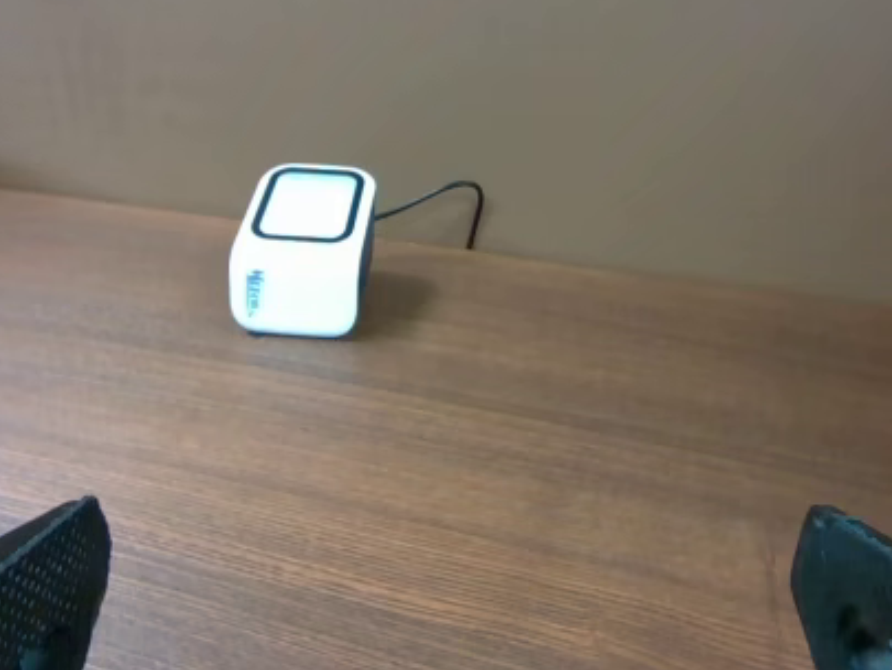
How far does the white scanner at pixel (298, 263) sit to either side of the jaws in cm? Round it. Count right as positive.
-11
At what distance from the camera does the white scanner at pixel (298, 263) appear in cm? Round it.
48
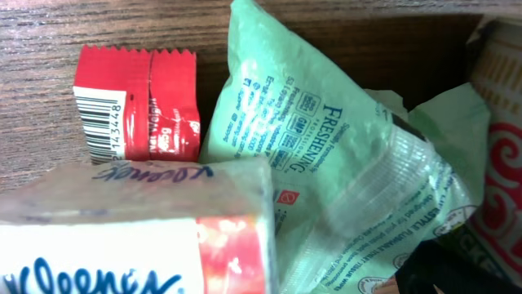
How far does the green bag at pixel (370, 191) sit to either side of the jaws in cm? Round it. Use signs: + is right.
3
At what distance from the camera does the green bag at pixel (370, 191) appear in cm? Round it.
7
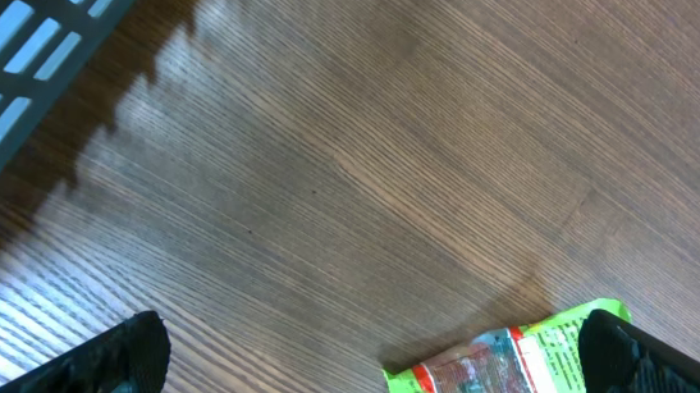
How far does the packet at pixel (509, 373) sit to either side of the jaws in cm? Round it. Use signs: + is right.
9
At what distance from the camera does the packet at pixel (509, 373) appear in cm? Round it.
27
